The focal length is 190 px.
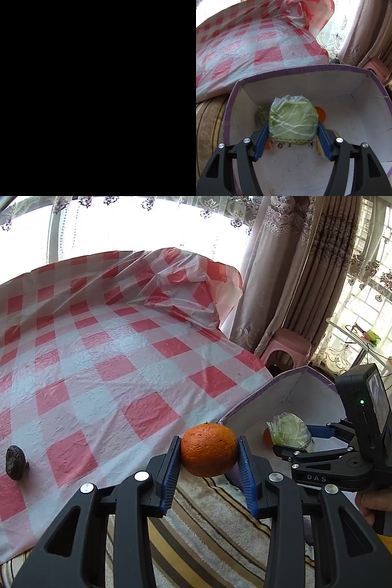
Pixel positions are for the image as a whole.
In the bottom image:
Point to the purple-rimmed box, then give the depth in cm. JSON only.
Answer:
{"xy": [285, 383], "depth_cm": 36.3}

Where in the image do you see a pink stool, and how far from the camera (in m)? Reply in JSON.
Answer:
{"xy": [290, 344], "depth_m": 1.059}

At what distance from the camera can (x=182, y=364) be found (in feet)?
1.000

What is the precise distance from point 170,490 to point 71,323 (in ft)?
1.590

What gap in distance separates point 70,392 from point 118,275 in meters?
0.430

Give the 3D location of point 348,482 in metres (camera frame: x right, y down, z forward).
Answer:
(0.128, 0.077, 0.104)

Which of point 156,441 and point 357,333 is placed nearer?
point 156,441

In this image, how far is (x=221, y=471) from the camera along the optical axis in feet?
0.339

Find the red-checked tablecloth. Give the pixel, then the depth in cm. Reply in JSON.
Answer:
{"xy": [104, 365], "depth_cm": 27.8}

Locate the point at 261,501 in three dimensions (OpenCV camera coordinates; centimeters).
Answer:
(2.6, 4.4, 6.2)

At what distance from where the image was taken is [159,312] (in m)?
0.461

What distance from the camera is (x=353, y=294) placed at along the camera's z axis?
3.459 ft

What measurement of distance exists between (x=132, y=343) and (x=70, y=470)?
0.252m

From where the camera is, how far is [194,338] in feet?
1.237

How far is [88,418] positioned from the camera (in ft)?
0.671

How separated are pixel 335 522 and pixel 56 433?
0.863ft

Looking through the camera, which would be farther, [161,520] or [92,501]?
[161,520]

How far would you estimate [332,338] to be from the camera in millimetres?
1380

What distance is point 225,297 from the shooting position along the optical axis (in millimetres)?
420

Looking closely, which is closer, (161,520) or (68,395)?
(161,520)
